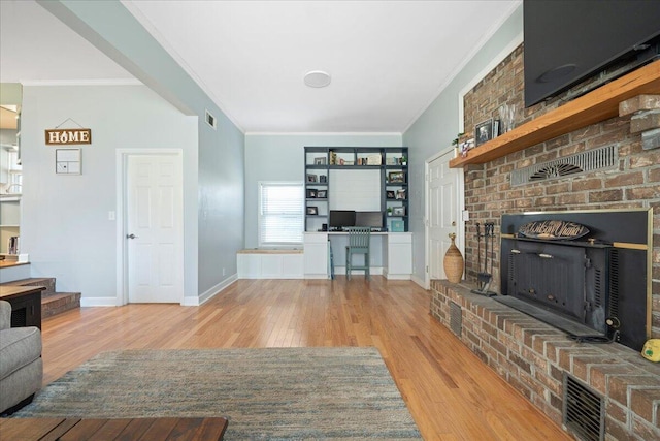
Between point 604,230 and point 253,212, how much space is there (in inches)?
214

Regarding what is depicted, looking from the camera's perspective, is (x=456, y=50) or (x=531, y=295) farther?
(x=456, y=50)

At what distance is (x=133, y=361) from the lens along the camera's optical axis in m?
2.25

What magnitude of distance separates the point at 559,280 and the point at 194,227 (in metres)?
3.85

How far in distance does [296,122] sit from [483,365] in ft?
15.2

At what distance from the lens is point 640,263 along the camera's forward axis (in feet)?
4.85

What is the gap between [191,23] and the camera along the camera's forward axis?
269cm

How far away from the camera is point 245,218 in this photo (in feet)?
20.0

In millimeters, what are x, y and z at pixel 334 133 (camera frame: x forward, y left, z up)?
(5996, -93, 1739)

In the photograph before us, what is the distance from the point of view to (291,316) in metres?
3.36

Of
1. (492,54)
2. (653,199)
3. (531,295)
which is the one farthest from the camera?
(492,54)

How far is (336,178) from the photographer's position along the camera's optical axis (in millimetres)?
6055

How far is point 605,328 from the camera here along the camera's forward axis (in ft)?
5.37

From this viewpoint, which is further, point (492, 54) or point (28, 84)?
point (28, 84)

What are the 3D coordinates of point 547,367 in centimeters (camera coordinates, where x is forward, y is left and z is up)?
(162, -117, -79)

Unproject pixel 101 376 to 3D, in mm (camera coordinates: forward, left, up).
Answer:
(2037, 1558, -1062)

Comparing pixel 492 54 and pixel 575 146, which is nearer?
pixel 575 146

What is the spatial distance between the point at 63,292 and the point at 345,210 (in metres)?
4.48

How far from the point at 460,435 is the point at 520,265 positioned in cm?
144

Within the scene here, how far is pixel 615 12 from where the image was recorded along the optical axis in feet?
5.04

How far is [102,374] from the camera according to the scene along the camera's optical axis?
2.06 meters

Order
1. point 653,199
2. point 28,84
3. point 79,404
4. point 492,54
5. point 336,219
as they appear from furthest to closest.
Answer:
point 336,219
point 28,84
point 492,54
point 79,404
point 653,199

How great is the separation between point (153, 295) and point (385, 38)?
419 cm
